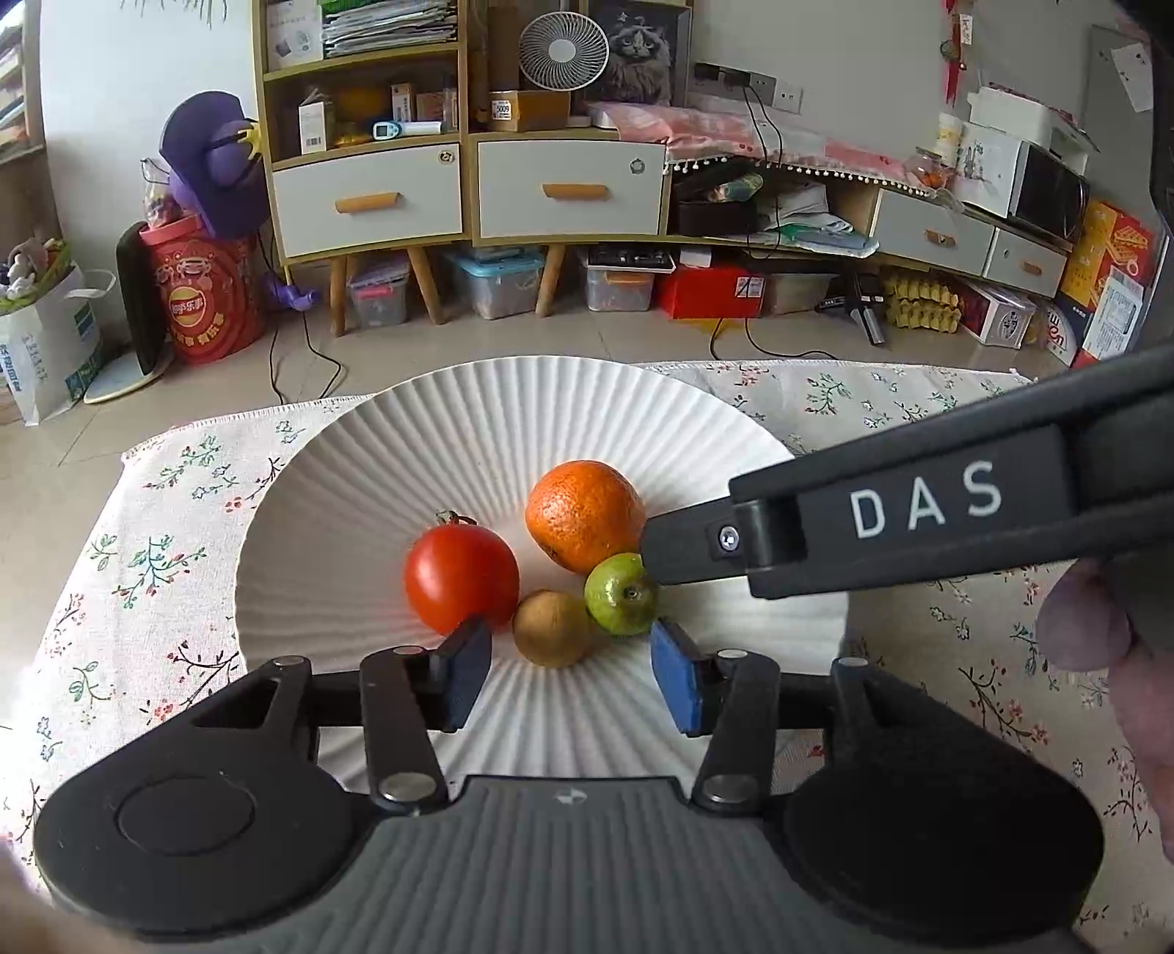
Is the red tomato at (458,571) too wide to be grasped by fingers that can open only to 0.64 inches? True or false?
true
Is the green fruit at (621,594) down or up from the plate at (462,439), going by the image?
down
